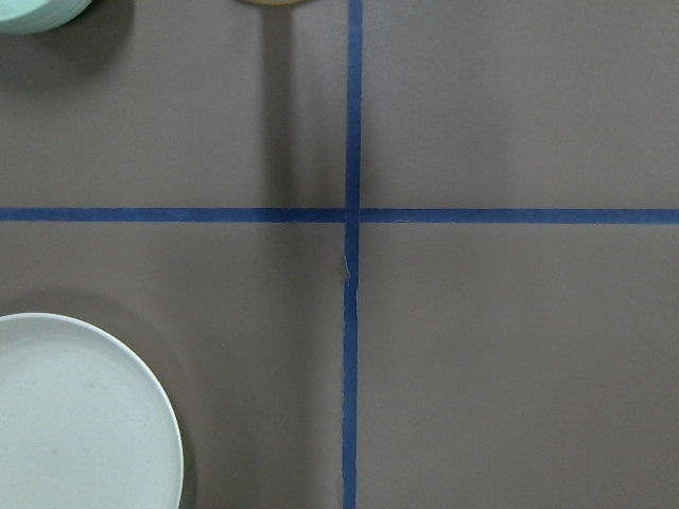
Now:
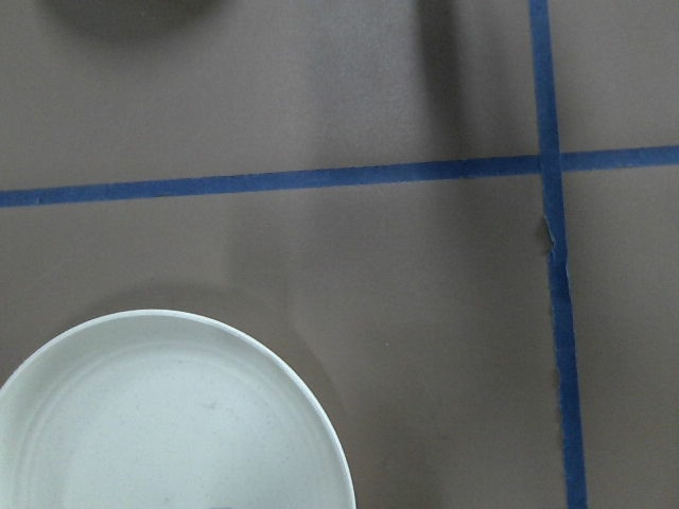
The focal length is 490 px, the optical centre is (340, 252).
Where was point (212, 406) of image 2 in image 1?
[91, 384]
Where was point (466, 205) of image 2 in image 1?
[288, 243]
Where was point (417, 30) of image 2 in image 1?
[262, 105]
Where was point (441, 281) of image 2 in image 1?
[267, 299]
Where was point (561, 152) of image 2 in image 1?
[360, 207]
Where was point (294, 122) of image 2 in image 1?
[164, 169]
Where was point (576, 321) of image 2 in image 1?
[360, 333]
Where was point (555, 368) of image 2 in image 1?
[343, 366]
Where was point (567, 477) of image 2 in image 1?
[345, 444]
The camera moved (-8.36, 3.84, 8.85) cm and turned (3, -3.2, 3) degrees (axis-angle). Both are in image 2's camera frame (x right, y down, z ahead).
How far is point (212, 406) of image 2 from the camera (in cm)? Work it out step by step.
Same point in image 1: (91, 384)
Lens distortion: small
Corrected for the turn = (91, 384) rotated by (-3, 3.2, -3) degrees = (129, 420)
Parallax in x = 129 - 212 = -83 px
Pixels from centre = 129 - 340 = -211 px
Depth = (focal length × move right - pixels from centre × move ahead) / parallax = (490 × (-8.36) - (-211) × 8.85) / (-83) = (-4096.4 - (-1867.35)) / (-83) = -2229.05 / (-83) = 26.9 cm
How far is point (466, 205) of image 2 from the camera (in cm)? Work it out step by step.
Same point in image 1: (288, 243)
Lens distortion: small
Corrected for the turn = (288, 243) rotated by (-3, 3.2, -3) degrees = (316, 271)
Parallax in x = 316 - 466 = -150 px
Pixels from centre = 316 - 340 = -24 px
Depth = (focal length × move right - pixels from centre × move ahead) / parallax = (490 × (-8.36) - (-24) × 8.85) / (-150) = (-4096.4 - (-212.4)) / (-150) = -3884 / (-150) = 25.9 cm
